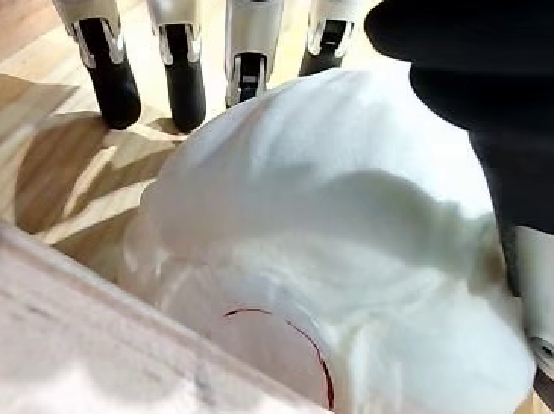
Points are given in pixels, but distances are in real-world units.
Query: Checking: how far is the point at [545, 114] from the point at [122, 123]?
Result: 5.6 in
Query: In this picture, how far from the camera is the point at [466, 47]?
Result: 2.3 in
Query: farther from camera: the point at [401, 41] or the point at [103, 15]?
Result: the point at [103, 15]
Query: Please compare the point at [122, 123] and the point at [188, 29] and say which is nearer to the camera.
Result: the point at [188, 29]
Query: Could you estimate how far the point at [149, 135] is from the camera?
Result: 6.9 in
